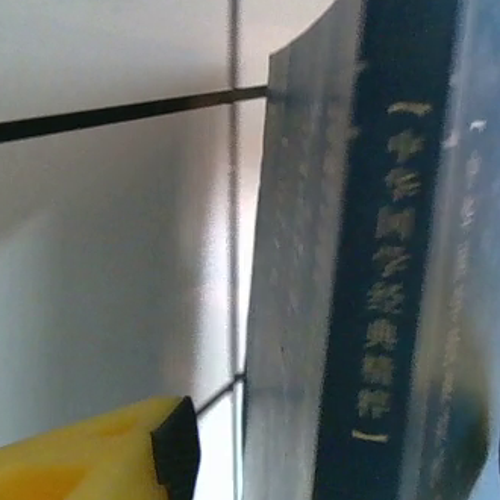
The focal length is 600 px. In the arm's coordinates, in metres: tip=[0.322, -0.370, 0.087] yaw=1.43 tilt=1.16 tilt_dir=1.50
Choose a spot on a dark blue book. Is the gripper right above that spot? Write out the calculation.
Dark blue book: at (384, 450)
Where the gripper would land: (7, 320)
Error right in the picture ~ -0.021 m (measured in the arm's xy plane; from this camera angle, the point appears right of the landing spot)
Error up in the picture ~ 0.019 m (measured in the arm's xy plane; from this camera angle, the point appears below the landing spot)
Picture right, in the arm's axes = (cos(yaw), sin(yaw)) = (cos(1.43), sin(1.43)) = (0.140, 0.990)
Picture up, in the arm's axes = (-sin(yaw), cos(yaw)) = (-0.990, 0.140)
Move = error right * picture right + error up * picture up = -0.021 * (0.140, 0.990) + 0.019 * (-0.990, 0.140) = (-0.022, -0.018) m
New position = tip + move = (0.322, -0.370) + (-0.022, -0.018) = (0.300, -0.388) m
Distance to move = sqrt((-0.022)**2 + (-0.018)**2) = 0.028 m
Lined up (within 0.02 m)? 0.028 >= 0.02, so no
